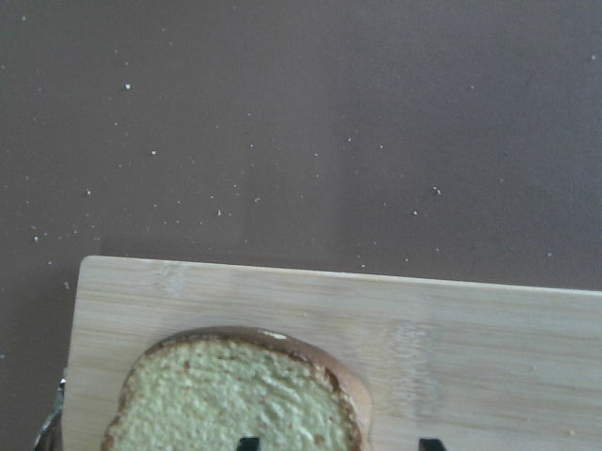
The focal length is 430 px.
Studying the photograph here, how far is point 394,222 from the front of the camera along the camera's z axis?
0.201 m

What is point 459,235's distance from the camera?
0.636 feet

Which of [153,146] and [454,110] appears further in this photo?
[153,146]

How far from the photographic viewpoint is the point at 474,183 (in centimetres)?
19.5

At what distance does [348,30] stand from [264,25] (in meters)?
0.045

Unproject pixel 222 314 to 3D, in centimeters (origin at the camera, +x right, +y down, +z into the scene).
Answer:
(-3.6, 4.1, 19.8)

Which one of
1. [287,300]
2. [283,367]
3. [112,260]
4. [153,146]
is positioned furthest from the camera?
[153,146]

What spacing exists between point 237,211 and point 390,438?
0.405ft

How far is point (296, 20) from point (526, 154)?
13.0cm

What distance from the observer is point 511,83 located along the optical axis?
7.72 inches

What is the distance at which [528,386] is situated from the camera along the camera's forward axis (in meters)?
0.167

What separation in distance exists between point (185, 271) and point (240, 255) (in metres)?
0.027

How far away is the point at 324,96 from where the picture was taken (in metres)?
0.216

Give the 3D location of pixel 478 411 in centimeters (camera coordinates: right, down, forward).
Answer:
(6.9, 7.3, 16.9)

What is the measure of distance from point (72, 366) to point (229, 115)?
14.8 cm

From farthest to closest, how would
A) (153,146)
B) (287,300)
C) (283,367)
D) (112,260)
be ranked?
(153,146)
(112,260)
(287,300)
(283,367)

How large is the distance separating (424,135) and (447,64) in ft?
0.116

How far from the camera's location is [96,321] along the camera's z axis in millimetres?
213

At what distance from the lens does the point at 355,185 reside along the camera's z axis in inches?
8.17

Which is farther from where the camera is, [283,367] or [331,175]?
[331,175]

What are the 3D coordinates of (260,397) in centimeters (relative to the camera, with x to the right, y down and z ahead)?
(-1.6, 6.8, 16.9)

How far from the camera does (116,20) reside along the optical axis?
251 millimetres

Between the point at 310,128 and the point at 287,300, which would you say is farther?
the point at 310,128
